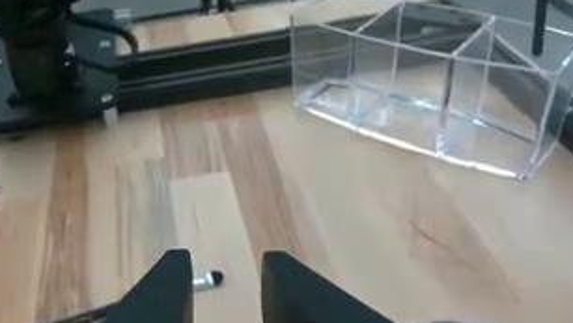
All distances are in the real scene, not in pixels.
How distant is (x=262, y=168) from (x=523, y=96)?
0.169m

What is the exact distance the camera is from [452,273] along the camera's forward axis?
35.6 cm

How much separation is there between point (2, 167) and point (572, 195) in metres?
0.392

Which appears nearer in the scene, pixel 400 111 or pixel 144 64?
pixel 400 111

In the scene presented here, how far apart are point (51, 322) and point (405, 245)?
210 mm

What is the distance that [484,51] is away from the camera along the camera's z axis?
1.381ft

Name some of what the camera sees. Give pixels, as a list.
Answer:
- clear plastic container [437, 81]

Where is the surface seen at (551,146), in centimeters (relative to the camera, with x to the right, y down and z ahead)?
(17.1, -1.0, 44.2)

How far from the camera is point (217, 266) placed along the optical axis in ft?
1.175

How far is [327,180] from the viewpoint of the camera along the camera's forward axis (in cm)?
42.4

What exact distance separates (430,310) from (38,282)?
223 mm

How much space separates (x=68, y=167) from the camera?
44.0cm

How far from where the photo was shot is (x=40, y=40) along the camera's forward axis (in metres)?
0.448

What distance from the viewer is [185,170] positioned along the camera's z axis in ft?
1.430

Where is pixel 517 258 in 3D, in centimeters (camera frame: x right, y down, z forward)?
(12.5, 5.4, 36.6)

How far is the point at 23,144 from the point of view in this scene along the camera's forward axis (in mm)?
466

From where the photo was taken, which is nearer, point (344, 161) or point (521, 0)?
point (344, 161)

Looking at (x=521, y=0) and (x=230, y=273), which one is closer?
(x=230, y=273)
